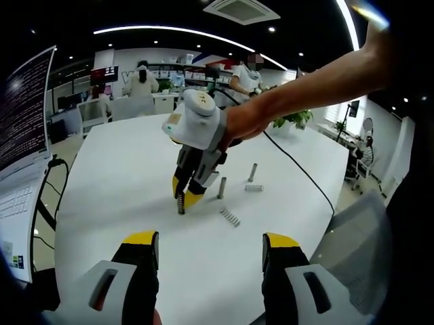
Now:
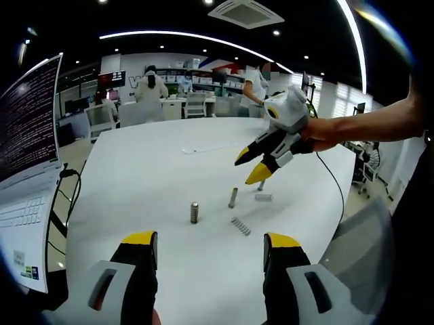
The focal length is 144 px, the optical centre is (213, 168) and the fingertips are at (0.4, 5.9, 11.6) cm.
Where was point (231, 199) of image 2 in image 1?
[220, 189]
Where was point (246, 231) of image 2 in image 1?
[235, 223]
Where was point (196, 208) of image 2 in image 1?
[183, 197]
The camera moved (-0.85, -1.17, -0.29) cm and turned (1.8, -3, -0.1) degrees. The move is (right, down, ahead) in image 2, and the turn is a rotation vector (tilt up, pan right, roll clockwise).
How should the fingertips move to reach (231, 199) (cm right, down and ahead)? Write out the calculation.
In image 1: (220, 189)
Lens distortion: small
Corrected for the turn = (220, 189) rotated by (-1.8, 3, 0.1) degrees = (228, 194)
Shift in y = 194 − 199 = -5 px, too small to triangulate
Depth ≈ 33.7 cm
Right of the camera = (x − centre x) × depth / focal length = (231 − 213) × 33.7 / 144 = 4.2 cm
Down from the camera = (y − centre y) × depth / focal length = (199 − 168) × 33.7 / 144 = 7.3 cm
Offset = (right, down, depth) − fingertips = (4.2, 7.3, 33.7) − (0.4, 5.9, 11.6) = (3.8, 1.4, 22.1) cm
Between the fingers? no
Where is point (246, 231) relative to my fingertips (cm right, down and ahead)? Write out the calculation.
In image 1: (235, 223)
Lens distortion: small
Corrected for the turn = (235, 223) rotated by (-1.8, 3, 0.1) degrees = (243, 229)
Shift in x = 243 − 246 = -3 px, too small to triangulate
Depth ≈ 28.4 cm
Right of the camera ≈ 7.0 cm
Down from the camera ≈ 13.7 cm
Offset = (right, down, depth) − fingertips = (7.0, 13.7, 28.4) − (0.4, 5.9, 11.6) = (6.6, 7.8, 16.8) cm
Between the fingers? no
